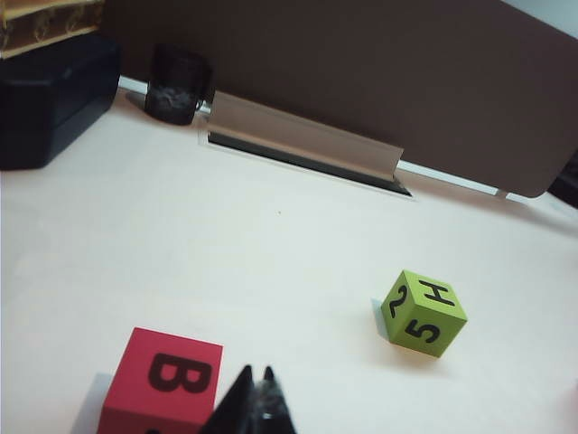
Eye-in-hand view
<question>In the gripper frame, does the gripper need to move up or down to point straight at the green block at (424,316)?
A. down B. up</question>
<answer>A</answer>
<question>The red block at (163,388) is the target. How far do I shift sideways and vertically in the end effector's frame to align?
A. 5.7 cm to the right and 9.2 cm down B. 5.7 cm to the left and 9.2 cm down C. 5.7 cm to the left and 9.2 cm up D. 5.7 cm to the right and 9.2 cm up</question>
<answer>B</answer>
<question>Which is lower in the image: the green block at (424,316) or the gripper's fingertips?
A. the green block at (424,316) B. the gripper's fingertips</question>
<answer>B</answer>
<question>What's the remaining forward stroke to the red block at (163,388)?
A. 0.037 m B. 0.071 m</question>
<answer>B</answer>
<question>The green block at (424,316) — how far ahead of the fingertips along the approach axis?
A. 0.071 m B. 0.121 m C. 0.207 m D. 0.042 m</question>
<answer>C</answer>
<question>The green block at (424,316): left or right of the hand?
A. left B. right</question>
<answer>B</answer>
